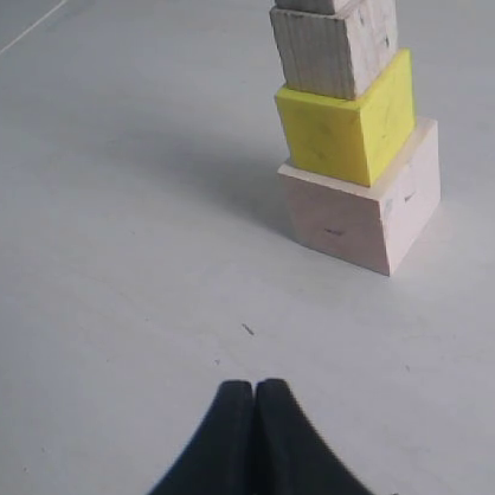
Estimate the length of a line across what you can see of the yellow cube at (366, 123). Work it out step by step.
Physical size ≈ 8.3 cm
Endpoints: (289, 148), (414, 109)
Apparent size = √((414 − 289)² + (148 − 109)²) = 131 px
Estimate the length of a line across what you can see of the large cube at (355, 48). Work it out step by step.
Physical size ≈ 6.8 cm
Endpoints: (281, 56), (396, 45)
Apparent size = √((396 − 281)² + (56 − 45)²) = 116 px
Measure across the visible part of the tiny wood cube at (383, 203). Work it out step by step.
Physical size ≈ 11.0 cm
Endpoints: (296, 233), (439, 184)
Apparent size = √((439 − 296)² + (233 − 184)²) = 151 px
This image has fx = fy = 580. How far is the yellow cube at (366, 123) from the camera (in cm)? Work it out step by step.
Distance = focal length × physical size / apparent size = 580 × 8.3 / 131 = 36.7 cm
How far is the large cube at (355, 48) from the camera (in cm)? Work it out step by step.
Distance = focal length × physical size / apparent size = 580 × 6.8 / 116 = 34.0 cm
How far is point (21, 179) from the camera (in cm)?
63.0
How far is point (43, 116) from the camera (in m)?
0.702
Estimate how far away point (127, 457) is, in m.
0.388
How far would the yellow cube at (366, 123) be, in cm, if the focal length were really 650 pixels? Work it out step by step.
Distance = focal length × physical size / apparent size = 650 × 8.3 / 131 = 41.2 cm
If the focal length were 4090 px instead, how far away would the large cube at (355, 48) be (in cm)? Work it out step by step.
Distance = focal length × physical size / apparent size = 4090 × 6.8 / 116 = 239.8 cm
